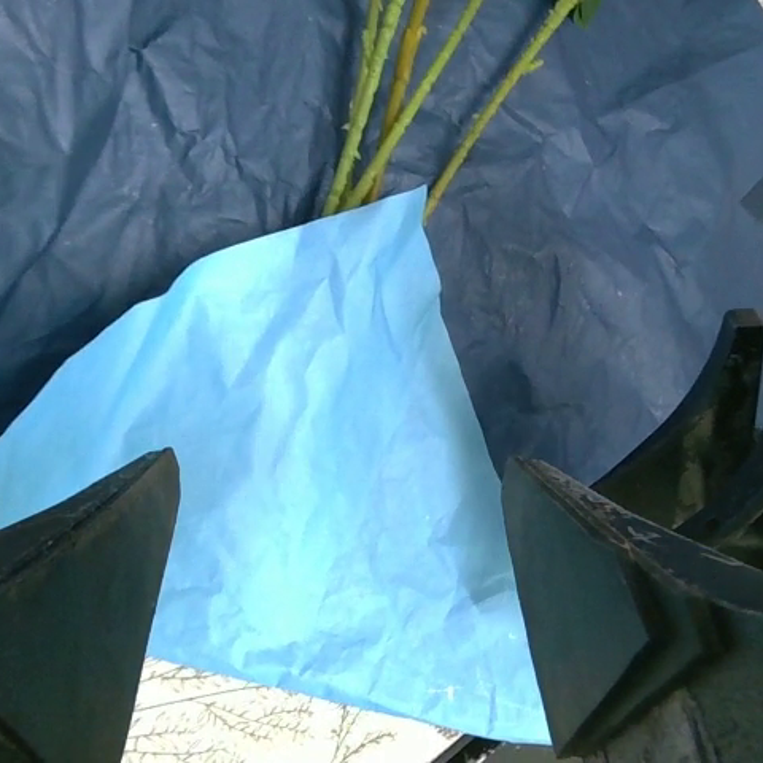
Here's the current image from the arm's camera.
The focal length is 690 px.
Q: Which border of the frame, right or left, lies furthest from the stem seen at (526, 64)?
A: Left
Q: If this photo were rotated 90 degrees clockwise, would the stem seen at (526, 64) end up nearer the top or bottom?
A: Bottom
